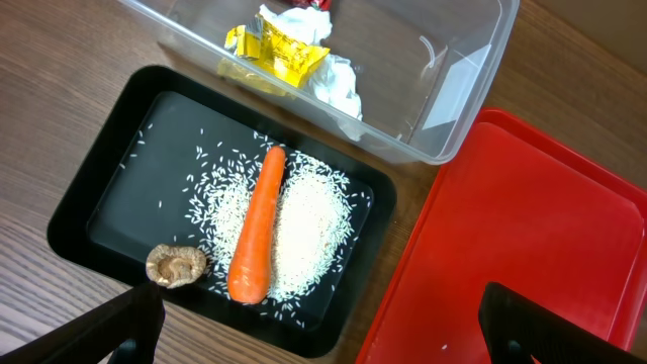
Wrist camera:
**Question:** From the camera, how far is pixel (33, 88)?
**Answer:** Looks like 31.2 centimeters.

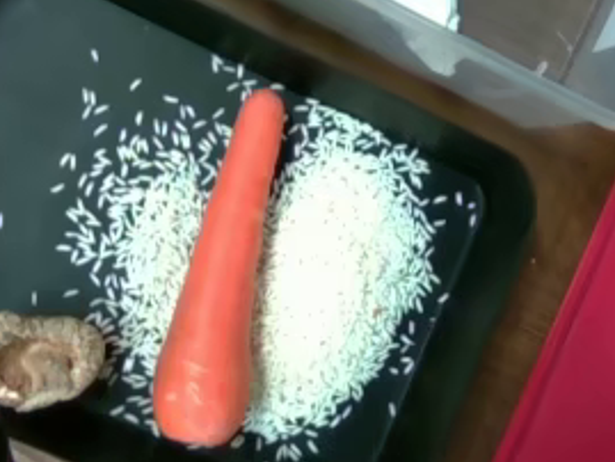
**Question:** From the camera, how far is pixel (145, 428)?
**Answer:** Looks like 33.8 centimeters.

